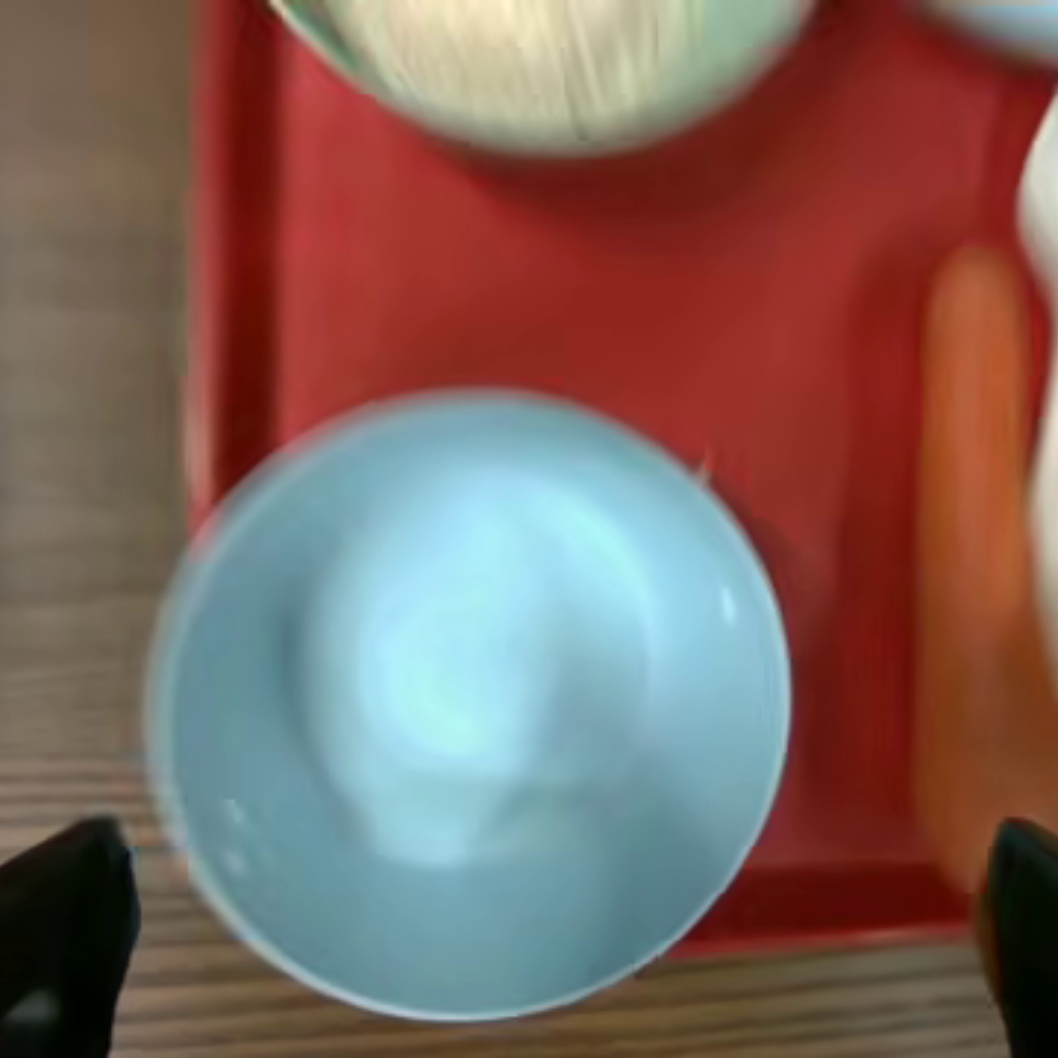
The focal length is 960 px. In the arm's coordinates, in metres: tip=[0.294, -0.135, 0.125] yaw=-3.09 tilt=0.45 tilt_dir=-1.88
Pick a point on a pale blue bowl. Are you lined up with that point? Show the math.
Pale blue bowl: at (468, 706)
Going straight down, the gripper lands at: (467, 654)
Offset right in the image ≈ 0.000 m
Offset up in the image ≈ -0.013 m
Image right, in the arm's axes = (cos(yaw), sin(yaw)) = (cos(-3.09), sin(-3.09)) = (-0.999, -0.052)
Image up, in the arm's axes = (-sin(yaw), cos(yaw)) = (0.052, -0.999)
Move = offset right × image right + offset up × image up = 0.000 × (-0.999, -0.052) + (-0.013) × (0.052, -0.999) = (-0.001, 0.013) m
Goal = tip + move = (0.294, -0.135) + (-0.001, 0.013) = (0.293, -0.122) m
Distance to move = √((-0.001)² + 0.013²) = 0.013 m
Lined up (within 0.02 m)? 0.013 < 0.02, so yes
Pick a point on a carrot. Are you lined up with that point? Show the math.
Carrot: at (1006, 762)
Going straight down, the gripper lands at: (467, 654)
Offset right in the image ≈ 0.119 m
Offset up in the image ≈ -0.022 m
Image right, in the arm's axes = (cos(yaw), sin(yaw)) = (cos(-3.09), sin(-3.09)) = (-0.999, -0.052)
Image up, in the arm's axes = (-sin(yaw), cos(yaw)) = (0.052, -0.999)
Move = offset right × image right + offset up × image up = 0.119 × (-0.999, -0.052) + (-0.022) × (0.052, -0.999) = (-0.120, 0.016) m
Goal = tip + move = (0.294, -0.135) + (-0.120, 0.016) = (0.174, -0.119) m
Distance to move = √((-0.120)² + 0.016²) = 0.121 m
Lined up (within 0.02 m)? 0.121 ≥ 0.02, so no
